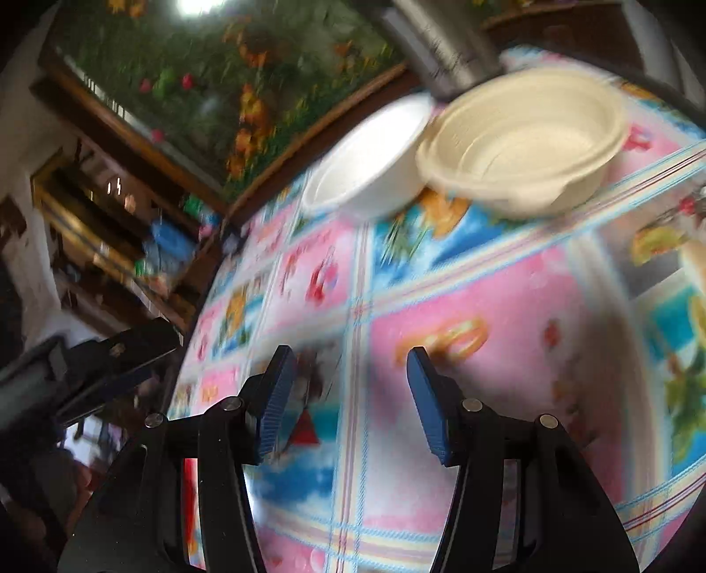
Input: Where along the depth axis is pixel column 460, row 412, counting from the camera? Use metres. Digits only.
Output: 0.074
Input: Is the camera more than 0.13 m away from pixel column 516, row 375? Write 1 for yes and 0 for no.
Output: 0
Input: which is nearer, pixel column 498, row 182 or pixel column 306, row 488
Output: pixel column 498, row 182
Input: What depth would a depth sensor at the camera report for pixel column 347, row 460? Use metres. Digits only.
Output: 0.124
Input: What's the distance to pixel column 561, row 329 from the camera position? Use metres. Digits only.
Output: 0.088
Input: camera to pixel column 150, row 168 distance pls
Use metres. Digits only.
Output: 1.202
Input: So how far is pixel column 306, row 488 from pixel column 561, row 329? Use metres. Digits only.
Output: 0.157
